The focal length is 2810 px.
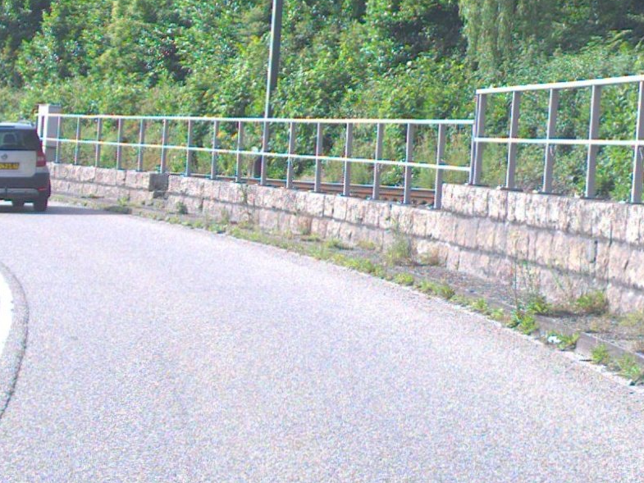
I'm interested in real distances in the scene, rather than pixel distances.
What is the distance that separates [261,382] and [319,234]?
20707 millimetres

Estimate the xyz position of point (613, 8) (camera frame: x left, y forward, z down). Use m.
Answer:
(-6.52, 62.65, -5.17)

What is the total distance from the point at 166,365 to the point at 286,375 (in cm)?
114

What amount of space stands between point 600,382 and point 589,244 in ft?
23.8

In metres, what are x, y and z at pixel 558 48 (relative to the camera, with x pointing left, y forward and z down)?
(-4.71, 55.77, -3.81)

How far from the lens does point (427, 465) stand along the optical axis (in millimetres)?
13106

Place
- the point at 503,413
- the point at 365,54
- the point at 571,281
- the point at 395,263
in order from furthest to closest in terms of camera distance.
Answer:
the point at 365,54 > the point at 395,263 > the point at 571,281 > the point at 503,413

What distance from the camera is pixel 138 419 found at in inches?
596

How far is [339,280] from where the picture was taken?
96.3ft

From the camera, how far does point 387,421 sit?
15.1m

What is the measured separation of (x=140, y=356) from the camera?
19422 mm

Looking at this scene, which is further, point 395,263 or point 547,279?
point 395,263

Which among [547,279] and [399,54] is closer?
[547,279]

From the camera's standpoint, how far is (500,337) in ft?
70.8

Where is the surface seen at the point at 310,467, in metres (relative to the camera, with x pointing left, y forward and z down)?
(0.05, 13.01, 1.04)

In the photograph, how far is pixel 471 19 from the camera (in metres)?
68.1

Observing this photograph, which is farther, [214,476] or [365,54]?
[365,54]

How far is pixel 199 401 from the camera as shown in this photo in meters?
16.2

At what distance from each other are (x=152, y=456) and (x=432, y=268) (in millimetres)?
16828

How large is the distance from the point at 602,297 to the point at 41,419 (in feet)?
28.7

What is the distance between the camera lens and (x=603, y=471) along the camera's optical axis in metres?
13.0

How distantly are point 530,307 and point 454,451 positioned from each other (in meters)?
9.98

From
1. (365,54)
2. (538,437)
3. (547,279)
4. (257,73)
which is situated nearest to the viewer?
(538,437)
